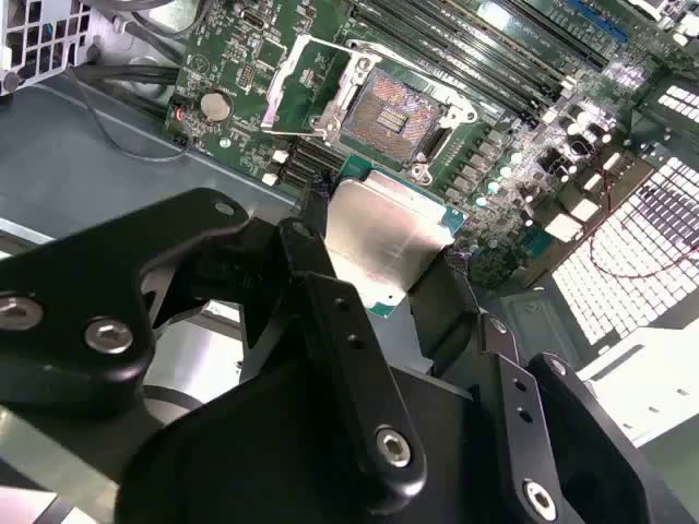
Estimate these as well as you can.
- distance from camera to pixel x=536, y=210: 0.341 m
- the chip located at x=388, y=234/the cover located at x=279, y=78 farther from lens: The cover
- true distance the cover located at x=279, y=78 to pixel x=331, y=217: 0.131 m
